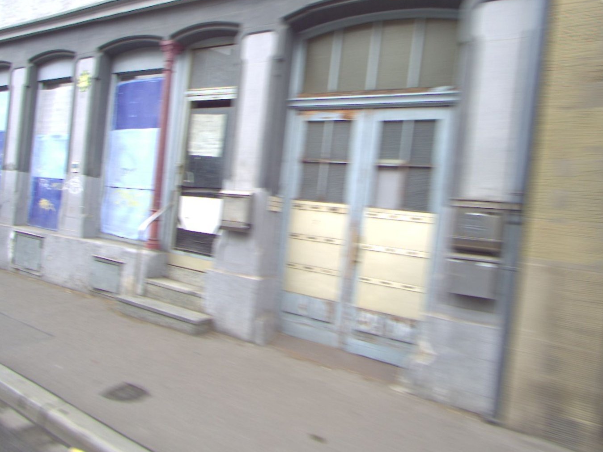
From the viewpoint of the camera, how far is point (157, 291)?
5.34m

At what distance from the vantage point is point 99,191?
21.3 feet

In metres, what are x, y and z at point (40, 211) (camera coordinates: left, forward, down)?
(4.25, 7.29, -0.23)

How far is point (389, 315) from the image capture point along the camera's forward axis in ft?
13.7

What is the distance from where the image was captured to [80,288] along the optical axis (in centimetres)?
619

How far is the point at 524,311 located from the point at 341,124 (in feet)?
8.02

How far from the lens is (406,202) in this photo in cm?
422

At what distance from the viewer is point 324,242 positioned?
15.1ft

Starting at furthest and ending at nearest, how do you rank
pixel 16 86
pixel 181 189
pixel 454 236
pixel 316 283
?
pixel 16 86
pixel 181 189
pixel 316 283
pixel 454 236

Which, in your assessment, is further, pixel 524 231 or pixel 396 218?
pixel 396 218

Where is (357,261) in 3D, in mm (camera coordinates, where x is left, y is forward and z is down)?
(-555, 4373, 344)

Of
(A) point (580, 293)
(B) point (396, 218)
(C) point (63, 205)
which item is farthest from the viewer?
(C) point (63, 205)

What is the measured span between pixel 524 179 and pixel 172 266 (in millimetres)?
4147

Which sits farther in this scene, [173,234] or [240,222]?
[173,234]

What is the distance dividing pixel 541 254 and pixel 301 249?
2366 mm

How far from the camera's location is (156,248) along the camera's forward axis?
5.64 metres

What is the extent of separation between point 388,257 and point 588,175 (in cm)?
179

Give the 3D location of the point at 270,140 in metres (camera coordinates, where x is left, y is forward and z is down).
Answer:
(0.32, 4.69, -0.87)

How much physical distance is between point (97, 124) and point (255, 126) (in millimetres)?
2942

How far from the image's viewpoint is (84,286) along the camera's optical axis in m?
6.08

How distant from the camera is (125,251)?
18.7 feet

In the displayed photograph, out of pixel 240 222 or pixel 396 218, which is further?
pixel 240 222

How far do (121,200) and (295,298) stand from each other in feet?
10.3
